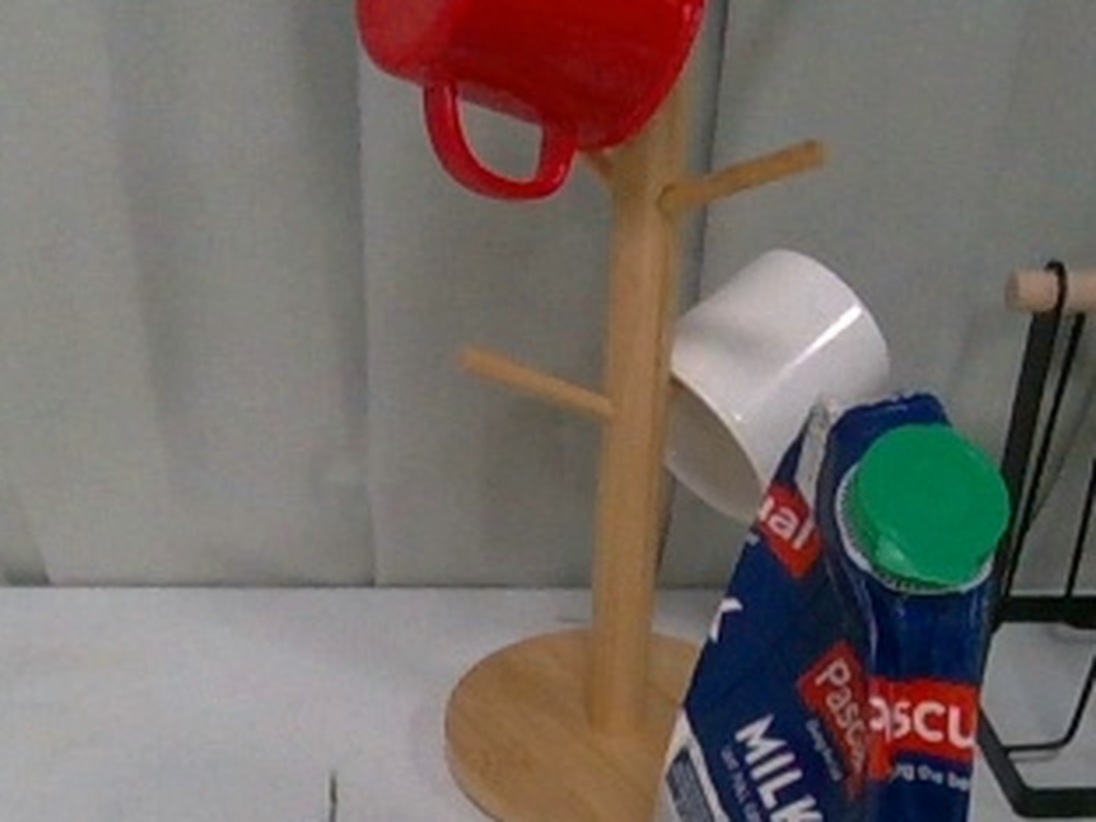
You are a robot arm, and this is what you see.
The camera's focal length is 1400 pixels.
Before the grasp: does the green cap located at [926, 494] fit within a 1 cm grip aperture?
No.
